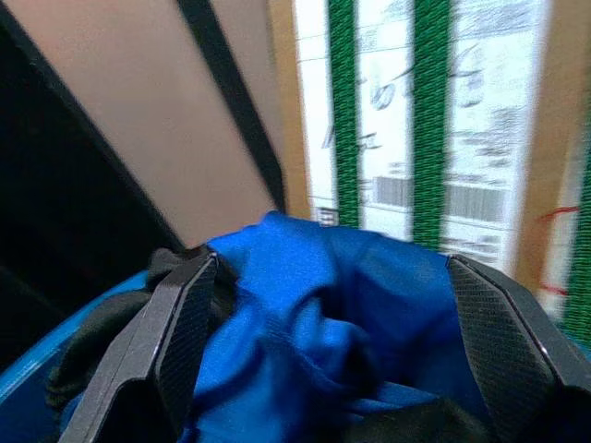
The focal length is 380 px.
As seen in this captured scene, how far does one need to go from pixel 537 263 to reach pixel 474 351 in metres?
0.074

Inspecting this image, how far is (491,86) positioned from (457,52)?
0.017 m

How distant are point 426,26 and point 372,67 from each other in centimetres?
2.5

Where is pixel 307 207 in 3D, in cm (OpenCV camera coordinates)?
(0.6, -0.4, 20.6)

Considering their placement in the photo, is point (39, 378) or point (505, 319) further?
point (39, 378)

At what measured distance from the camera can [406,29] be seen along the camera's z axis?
0.143 metres

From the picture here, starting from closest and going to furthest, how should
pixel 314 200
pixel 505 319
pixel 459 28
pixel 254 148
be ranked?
pixel 505 319 < pixel 459 28 < pixel 314 200 < pixel 254 148

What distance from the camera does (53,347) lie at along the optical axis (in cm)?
21.3

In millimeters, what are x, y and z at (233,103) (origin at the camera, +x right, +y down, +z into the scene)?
(-132, -228, 778)

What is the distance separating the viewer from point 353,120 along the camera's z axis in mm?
170

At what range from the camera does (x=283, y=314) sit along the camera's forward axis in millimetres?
142

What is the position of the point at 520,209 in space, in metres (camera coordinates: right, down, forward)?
(0.086, -0.002, 0.142)

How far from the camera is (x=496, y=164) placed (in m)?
0.141

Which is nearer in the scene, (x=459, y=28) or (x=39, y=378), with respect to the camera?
(x=459, y=28)

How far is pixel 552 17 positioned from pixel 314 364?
0.140m

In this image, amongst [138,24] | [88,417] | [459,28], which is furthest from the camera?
[138,24]

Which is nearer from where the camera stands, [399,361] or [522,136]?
[522,136]

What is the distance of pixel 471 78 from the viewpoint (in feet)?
0.439

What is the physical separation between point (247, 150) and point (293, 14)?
2.198ft

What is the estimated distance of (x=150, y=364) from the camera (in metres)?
0.068

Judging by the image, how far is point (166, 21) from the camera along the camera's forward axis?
642 millimetres

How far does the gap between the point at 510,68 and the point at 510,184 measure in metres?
0.041

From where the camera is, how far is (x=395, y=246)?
16.6 centimetres
